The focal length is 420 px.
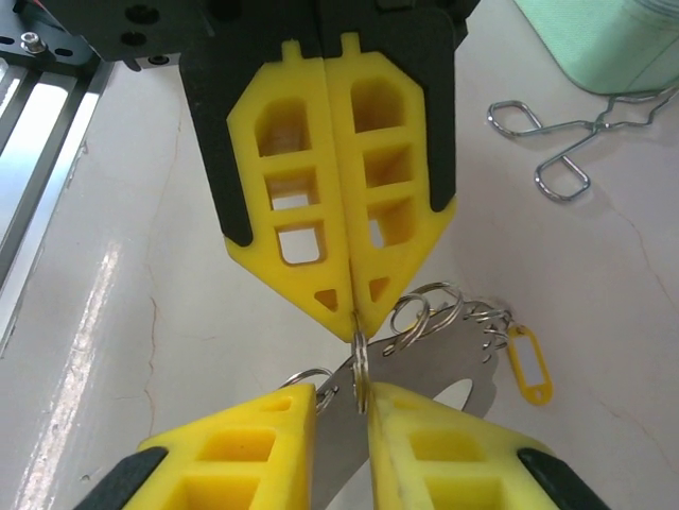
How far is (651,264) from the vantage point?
31.9 centimetres

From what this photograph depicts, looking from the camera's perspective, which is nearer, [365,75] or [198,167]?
[365,75]

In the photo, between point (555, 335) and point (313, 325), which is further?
point (555, 335)

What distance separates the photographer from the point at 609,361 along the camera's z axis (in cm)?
27.3

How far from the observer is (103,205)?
0.804ft

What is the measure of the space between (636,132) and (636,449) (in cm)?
28.6

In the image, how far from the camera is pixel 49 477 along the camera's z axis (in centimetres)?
18.5

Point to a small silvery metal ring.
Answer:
[361, 372]

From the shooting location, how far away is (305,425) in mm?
74

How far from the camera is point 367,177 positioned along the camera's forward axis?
9.7 centimetres

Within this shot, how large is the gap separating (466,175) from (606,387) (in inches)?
6.72

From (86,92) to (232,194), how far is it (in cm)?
26.2

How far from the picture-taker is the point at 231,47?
0.251 feet

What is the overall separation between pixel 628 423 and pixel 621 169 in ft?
0.708

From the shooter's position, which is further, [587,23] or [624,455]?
[587,23]

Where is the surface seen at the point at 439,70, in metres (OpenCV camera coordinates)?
(0.021, -0.037, 0.084)

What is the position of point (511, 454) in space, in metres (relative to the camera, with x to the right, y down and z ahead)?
(0.026, 0.030, 0.062)

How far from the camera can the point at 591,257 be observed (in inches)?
12.14

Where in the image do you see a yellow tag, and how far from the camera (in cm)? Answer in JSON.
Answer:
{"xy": [527, 364], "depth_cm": 25.8}
